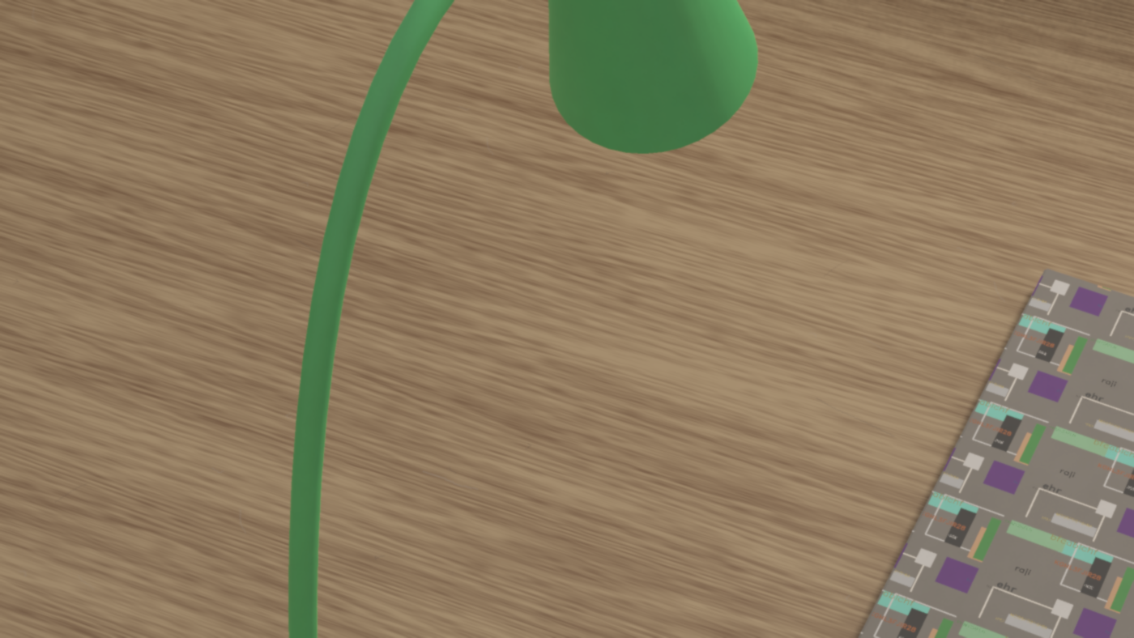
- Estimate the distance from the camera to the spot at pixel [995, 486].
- Approximately 1.064 m.
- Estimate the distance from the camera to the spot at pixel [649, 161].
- Approximately 1.228 m.
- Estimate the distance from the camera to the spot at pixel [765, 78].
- Approximately 1.274 m.
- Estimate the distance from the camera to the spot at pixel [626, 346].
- Approximately 1.138 m.
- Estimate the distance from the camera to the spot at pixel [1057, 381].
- Approximately 1.107 m.
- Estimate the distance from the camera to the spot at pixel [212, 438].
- Approximately 1.096 m.
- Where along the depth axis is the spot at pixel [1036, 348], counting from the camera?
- Approximately 1.122 m.
